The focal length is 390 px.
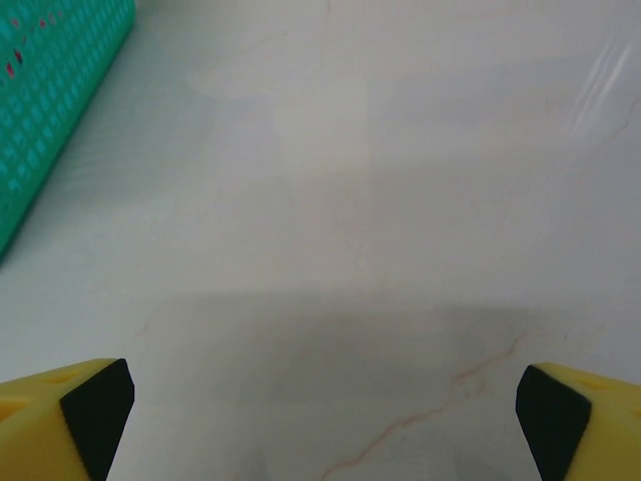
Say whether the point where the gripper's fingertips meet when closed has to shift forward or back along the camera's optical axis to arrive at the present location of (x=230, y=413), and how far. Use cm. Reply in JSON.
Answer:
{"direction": "forward", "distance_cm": 5.0}

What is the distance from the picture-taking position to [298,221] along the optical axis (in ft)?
0.632

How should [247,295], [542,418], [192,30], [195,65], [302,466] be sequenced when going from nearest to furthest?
[542,418] → [302,466] → [247,295] → [195,65] → [192,30]

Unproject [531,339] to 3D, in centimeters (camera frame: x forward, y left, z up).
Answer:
(14.7, -8.0, -3.7)

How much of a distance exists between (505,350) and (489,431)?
0.030 meters

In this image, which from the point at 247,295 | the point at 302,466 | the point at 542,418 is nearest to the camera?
the point at 542,418

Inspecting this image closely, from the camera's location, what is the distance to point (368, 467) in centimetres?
12.9

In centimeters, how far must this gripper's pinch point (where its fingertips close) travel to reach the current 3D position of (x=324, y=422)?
5.4

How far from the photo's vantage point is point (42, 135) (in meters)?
0.220

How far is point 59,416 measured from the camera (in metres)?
0.071

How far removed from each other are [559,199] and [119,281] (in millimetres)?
210

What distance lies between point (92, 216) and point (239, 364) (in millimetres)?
124

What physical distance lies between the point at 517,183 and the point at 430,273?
0.224 feet

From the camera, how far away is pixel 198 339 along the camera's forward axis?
163 millimetres

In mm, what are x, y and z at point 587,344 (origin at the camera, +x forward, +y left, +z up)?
(144, -99, -38)

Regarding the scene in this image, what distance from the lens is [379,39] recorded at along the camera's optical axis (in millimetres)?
283

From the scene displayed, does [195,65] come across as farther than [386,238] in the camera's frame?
Yes

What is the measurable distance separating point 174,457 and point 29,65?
0.690ft

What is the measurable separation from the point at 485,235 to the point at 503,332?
0.045 meters

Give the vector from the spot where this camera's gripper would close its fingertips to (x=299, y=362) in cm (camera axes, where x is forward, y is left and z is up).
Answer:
(5.9, 0.9, -1.4)

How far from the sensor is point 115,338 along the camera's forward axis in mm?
167

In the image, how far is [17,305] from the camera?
0.183m

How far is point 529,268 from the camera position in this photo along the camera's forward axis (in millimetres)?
164

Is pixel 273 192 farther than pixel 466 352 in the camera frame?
Yes

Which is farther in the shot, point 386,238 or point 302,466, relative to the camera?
point 386,238

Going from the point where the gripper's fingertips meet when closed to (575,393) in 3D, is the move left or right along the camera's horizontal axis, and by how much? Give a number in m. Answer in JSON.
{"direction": "right", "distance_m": 0.048}

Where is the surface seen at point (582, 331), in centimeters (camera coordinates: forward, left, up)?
(14.7, -9.9, -3.4)
